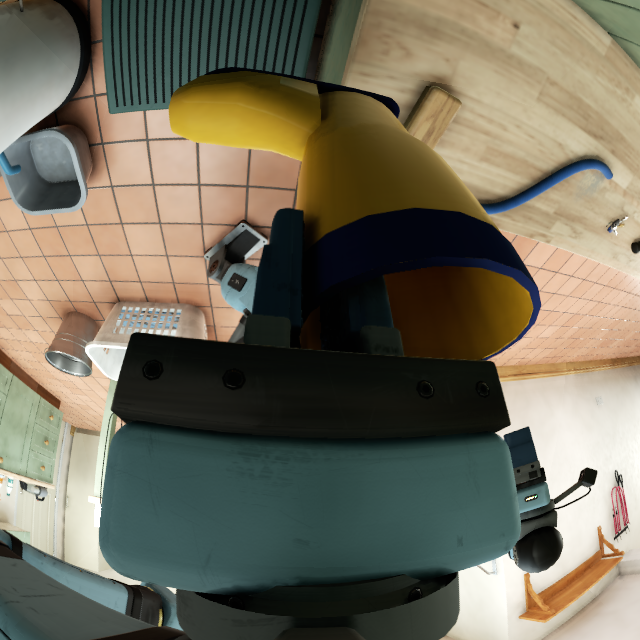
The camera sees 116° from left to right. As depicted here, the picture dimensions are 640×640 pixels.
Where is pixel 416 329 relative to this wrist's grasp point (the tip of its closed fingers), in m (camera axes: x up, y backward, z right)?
(-0.035, -0.030, 0.053)

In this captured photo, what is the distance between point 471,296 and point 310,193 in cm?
9.5

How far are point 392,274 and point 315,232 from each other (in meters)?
0.083

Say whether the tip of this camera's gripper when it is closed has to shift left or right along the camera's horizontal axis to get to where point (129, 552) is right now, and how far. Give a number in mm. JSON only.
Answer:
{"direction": "left", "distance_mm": 30}

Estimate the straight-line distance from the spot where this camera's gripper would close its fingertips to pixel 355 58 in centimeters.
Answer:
29.1

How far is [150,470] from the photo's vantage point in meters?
0.047

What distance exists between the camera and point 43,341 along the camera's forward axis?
147.9cm

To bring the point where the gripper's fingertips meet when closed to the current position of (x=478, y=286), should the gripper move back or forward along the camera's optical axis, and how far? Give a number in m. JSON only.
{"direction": "forward", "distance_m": 0.018}

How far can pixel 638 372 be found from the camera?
272.4 cm

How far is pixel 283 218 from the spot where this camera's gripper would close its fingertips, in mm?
25

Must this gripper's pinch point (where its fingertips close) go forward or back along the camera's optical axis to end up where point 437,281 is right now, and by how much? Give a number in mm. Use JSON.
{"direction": "forward", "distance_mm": 39}

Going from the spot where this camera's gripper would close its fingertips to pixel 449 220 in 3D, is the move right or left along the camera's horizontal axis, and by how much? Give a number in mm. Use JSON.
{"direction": "right", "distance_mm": 43}

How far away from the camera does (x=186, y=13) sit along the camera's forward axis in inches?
14.37

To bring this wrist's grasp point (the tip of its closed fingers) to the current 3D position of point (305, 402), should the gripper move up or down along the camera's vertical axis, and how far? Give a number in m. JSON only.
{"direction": "down", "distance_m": 0.046}

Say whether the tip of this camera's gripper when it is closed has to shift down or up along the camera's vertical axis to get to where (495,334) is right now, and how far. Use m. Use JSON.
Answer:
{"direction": "down", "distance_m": 0.037}

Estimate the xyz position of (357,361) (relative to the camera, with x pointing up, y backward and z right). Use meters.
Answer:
(-0.009, -0.071, 0.009)

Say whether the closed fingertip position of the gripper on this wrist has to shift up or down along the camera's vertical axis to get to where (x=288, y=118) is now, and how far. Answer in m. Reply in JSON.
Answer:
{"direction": "up", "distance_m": 0.106}

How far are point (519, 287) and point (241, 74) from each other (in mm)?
243

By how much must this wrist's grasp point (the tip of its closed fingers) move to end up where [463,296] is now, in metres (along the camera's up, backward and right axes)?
(-0.017, -0.026, 0.078)

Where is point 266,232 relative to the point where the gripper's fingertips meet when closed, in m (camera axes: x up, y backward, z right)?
(0.271, -0.916, -0.181)
